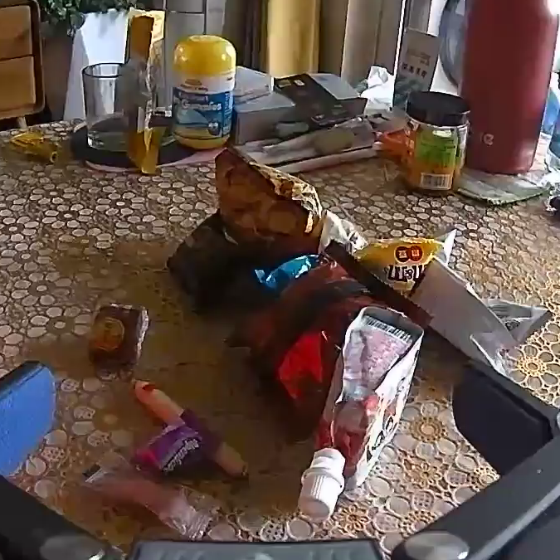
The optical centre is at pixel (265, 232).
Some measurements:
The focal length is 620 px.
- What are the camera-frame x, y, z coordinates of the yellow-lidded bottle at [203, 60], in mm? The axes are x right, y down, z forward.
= (-50, -150, 579)
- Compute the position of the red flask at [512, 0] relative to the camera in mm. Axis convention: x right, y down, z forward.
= (250, -214, 548)
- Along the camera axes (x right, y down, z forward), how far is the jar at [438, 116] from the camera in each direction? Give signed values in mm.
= (163, -91, 536)
